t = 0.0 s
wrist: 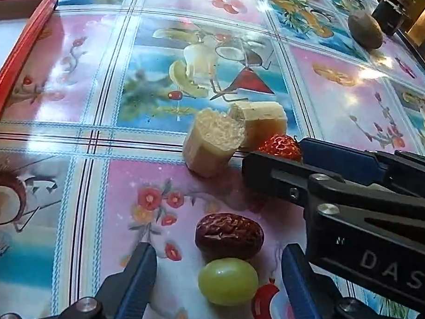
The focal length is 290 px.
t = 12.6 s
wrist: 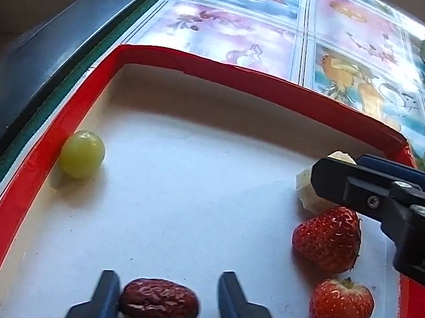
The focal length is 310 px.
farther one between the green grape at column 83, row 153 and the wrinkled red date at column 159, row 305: The green grape.
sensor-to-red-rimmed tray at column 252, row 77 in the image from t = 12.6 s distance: 17 cm.
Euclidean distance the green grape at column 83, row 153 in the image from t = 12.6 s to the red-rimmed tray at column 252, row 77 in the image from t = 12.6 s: 11 cm.
